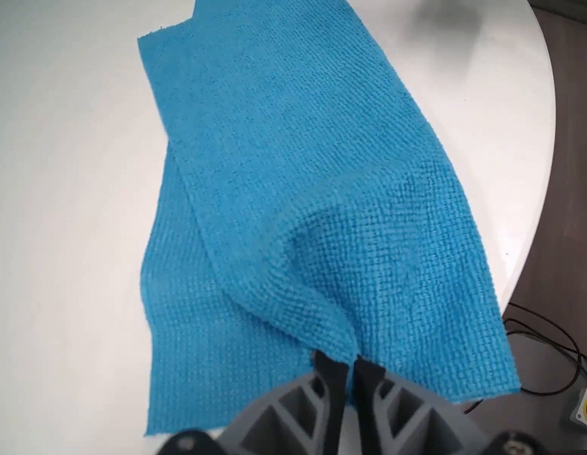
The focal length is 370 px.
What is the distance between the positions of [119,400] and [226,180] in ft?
0.309

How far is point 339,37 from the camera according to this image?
20.5cm

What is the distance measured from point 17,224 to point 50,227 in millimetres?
22

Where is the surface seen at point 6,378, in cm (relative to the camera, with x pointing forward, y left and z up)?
(13.0, 11.3, -5.5)

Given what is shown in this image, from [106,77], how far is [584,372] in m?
0.925

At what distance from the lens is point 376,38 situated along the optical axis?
0.216m

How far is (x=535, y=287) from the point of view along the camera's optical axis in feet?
2.781

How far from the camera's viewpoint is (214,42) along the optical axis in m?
0.227

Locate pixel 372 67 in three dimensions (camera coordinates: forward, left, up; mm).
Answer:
(186, -39, 82)

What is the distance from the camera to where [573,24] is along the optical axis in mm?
1546

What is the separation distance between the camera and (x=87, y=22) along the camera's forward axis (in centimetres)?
27.7

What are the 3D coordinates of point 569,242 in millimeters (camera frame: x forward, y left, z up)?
(911, -777, -25)

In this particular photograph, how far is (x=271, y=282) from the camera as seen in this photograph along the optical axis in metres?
0.128

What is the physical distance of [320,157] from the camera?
0.543 ft

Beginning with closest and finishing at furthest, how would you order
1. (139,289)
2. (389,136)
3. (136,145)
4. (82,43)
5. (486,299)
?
(486,299) → (139,289) → (389,136) → (136,145) → (82,43)

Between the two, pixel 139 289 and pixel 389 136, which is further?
pixel 389 136

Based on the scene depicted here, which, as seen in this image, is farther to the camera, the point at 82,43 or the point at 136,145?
the point at 82,43

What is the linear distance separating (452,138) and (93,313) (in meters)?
0.169

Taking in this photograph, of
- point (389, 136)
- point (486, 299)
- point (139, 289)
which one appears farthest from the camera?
point (389, 136)

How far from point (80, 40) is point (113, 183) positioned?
0.159 metres

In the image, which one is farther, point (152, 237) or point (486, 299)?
point (152, 237)

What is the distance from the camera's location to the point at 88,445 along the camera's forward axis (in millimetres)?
113

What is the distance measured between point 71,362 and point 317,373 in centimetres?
9.3
